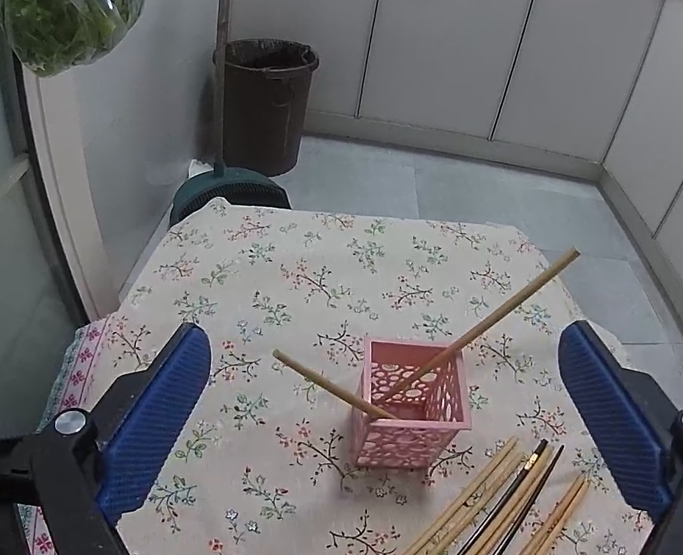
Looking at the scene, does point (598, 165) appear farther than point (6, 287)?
Yes

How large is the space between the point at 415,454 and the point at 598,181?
4.337ft

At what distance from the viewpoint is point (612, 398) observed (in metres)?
0.082

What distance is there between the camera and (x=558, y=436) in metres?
0.400

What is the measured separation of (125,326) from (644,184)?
1.256 meters

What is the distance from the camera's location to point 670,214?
92.0 centimetres

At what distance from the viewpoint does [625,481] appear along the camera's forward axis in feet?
0.240

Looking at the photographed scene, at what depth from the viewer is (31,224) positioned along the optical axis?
1.184ft

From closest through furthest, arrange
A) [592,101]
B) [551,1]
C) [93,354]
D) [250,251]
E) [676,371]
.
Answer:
[93,354] → [250,251] → [676,371] → [551,1] → [592,101]

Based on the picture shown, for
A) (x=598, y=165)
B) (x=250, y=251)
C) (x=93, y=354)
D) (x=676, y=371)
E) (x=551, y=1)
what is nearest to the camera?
(x=93, y=354)

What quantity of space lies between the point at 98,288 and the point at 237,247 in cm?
18.3

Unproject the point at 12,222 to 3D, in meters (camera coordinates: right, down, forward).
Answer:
(-0.297, -0.035, 0.327)

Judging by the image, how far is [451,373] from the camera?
0.346m

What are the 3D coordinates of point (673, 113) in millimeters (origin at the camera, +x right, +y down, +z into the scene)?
(862, -398, 891)

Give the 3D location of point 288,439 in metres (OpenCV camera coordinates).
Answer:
(-0.048, 0.144, 0.380)

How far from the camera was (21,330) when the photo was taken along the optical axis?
36.9 centimetres

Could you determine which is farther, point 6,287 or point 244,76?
point 244,76

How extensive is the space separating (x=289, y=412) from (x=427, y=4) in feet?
3.404

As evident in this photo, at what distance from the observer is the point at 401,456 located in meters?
0.353

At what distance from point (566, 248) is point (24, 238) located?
3.724 feet

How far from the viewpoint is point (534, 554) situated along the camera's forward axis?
1.018ft

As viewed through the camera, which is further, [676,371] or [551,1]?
[551,1]
